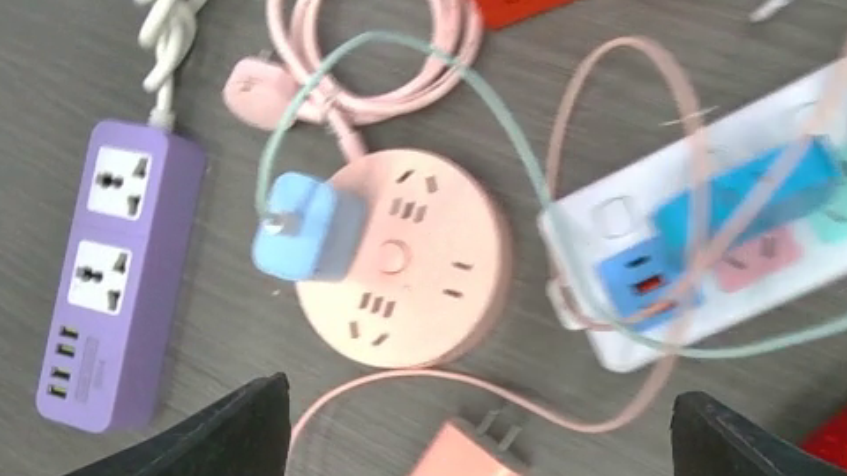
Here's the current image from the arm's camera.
Suppose someone exchanges the positions of the blue plug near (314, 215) and the purple power strip; where would the blue plug sit relative to the purple power strip in the photo, left or right?
Answer: left
Working left-to-right across the frame, which of the purple power strip and the blue plug gets handled last, the blue plug or the purple power strip?
Answer: the blue plug
